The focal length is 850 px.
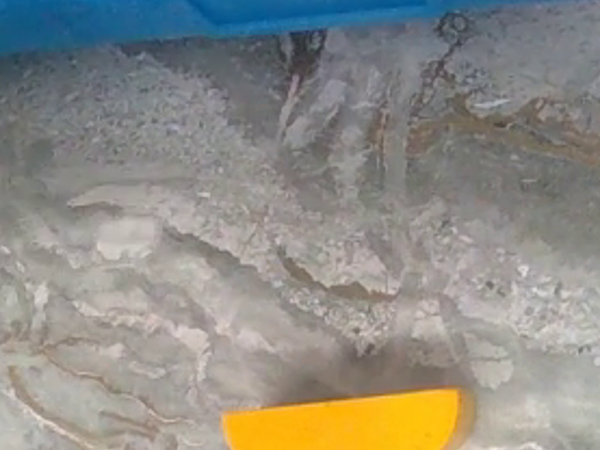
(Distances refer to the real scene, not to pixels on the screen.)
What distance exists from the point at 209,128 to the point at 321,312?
7.4 cm

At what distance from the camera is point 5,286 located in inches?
11.61

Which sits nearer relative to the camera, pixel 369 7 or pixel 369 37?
pixel 369 7

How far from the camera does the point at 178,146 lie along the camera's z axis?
0.934ft

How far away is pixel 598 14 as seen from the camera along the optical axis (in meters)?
0.249

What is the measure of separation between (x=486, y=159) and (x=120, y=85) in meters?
0.130

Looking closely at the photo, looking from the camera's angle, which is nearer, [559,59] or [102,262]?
[559,59]

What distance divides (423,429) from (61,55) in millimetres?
192

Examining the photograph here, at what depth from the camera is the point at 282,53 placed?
0.918ft

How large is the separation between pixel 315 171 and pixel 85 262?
0.085 m

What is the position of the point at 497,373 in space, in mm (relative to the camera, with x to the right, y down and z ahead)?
(55, 41, 235)

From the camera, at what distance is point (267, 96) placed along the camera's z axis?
0.278 m

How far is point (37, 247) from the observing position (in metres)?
0.294

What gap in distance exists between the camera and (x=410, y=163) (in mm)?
257

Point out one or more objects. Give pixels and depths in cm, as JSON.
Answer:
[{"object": "curved orange lego", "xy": [345, 433], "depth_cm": 21.2}]

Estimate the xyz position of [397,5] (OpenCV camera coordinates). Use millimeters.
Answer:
(27, -61, 238)

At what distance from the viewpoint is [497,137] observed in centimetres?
25.0

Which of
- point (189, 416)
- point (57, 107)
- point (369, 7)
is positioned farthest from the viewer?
point (57, 107)
